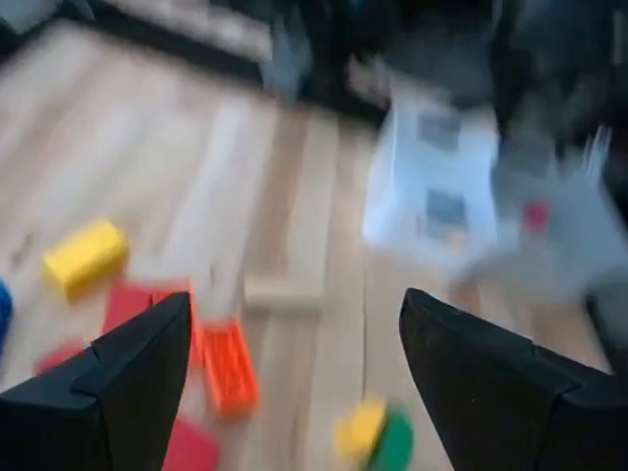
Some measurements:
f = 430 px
**Question:** Which half of the photo would a careless crop have to discard to lose the red block at (191,449), left or right?
**Answer:** left

**Question:** If I push the red block at (191,449) from its left side, will it move away from the centre or toward the centre of the photo?
**Answer:** toward the centre

